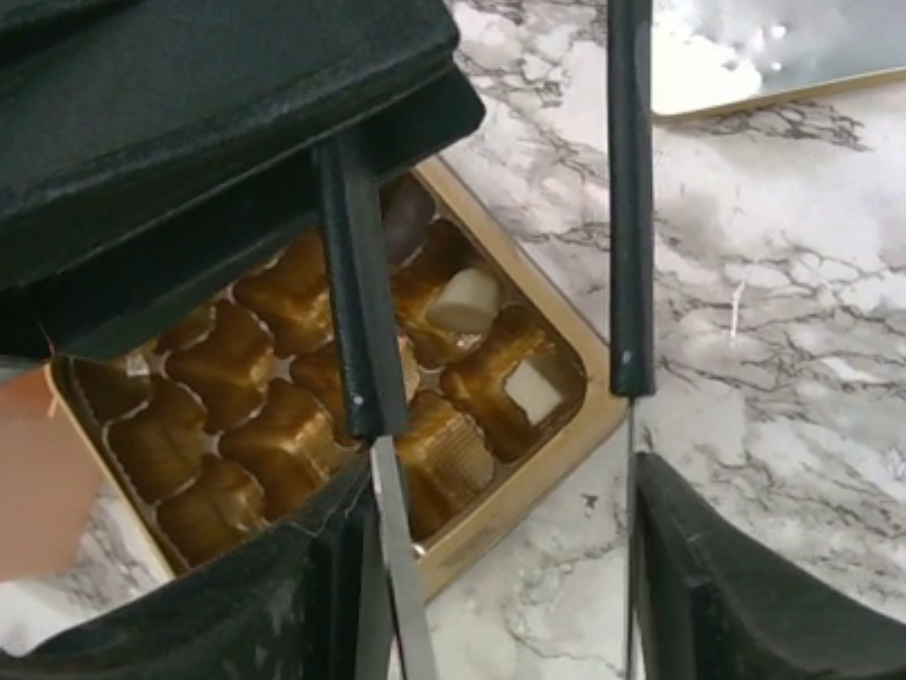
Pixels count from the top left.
Does the tray at column 211, row 427 appear on the left or right relative to the tool tip? Reply in plain English.

For the tray at column 211, row 427, it's left.

With 19 centimeters more along my pointing direction, would I still be short of the tray at column 211, row 427? Return a boolean.

false

